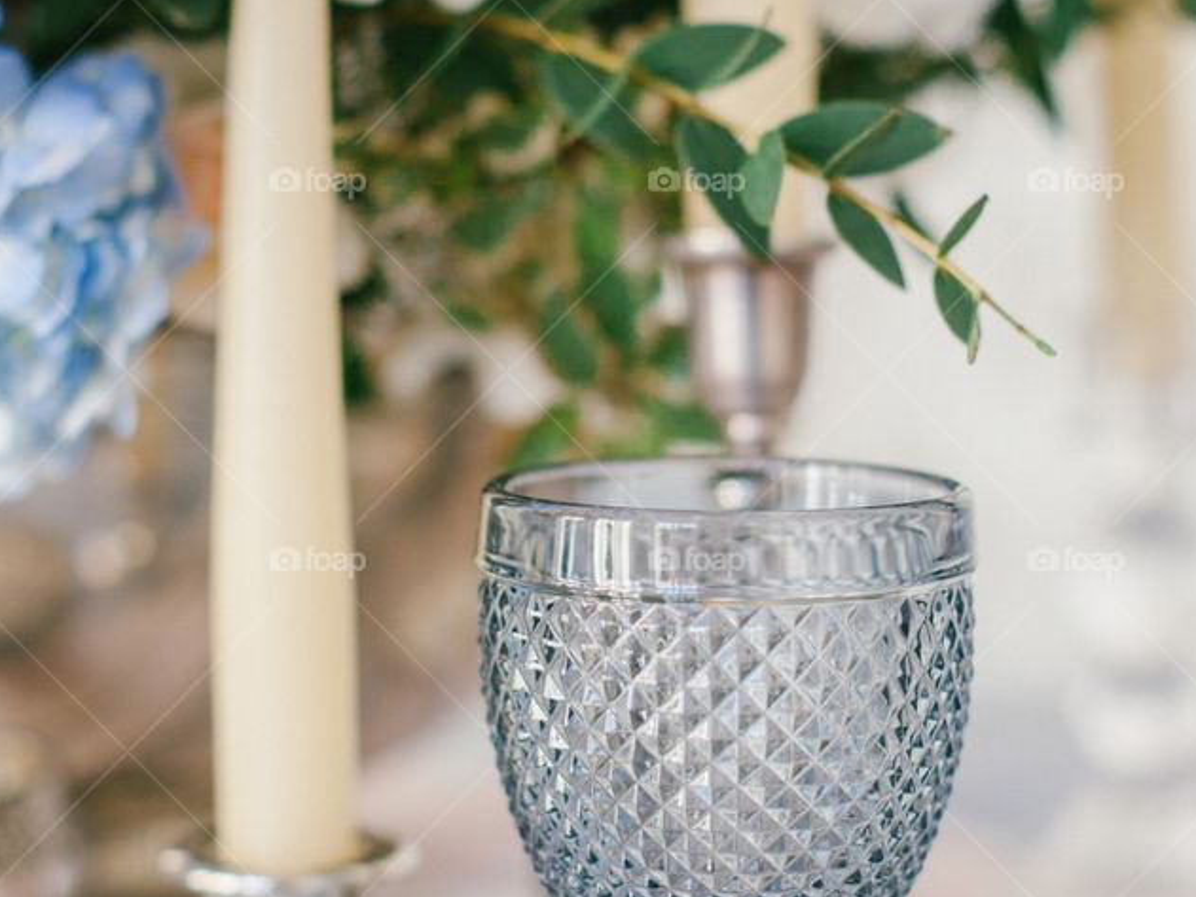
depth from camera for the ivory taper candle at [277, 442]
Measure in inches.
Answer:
24.6 inches
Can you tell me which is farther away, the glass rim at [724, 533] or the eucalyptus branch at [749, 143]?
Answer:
The eucalyptus branch
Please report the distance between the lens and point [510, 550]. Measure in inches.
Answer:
21.8 inches
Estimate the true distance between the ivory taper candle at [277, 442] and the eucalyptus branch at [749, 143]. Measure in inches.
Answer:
4.1 inches
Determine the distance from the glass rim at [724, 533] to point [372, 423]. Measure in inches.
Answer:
8.7 inches
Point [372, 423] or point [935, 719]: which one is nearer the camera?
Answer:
Point [935, 719]
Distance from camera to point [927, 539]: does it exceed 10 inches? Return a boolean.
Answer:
True
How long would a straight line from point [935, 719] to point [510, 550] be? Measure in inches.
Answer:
2.9 inches
